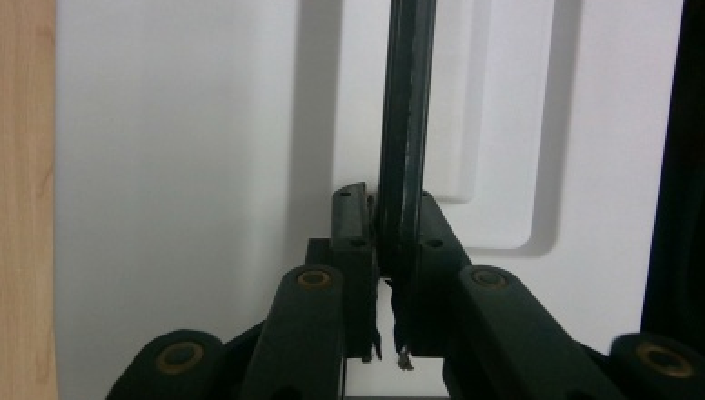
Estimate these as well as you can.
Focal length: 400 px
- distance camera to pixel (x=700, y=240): 10.6 in
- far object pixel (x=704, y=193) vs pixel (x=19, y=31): pixel (x=704, y=193)
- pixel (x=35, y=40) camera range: 9.0 in
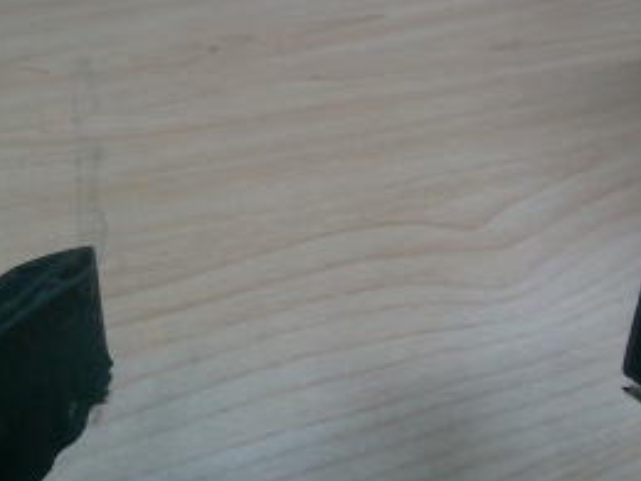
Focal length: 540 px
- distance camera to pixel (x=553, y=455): 4.8 in
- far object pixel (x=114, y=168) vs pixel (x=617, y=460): pixel (x=114, y=168)
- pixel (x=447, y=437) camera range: 4.9 in
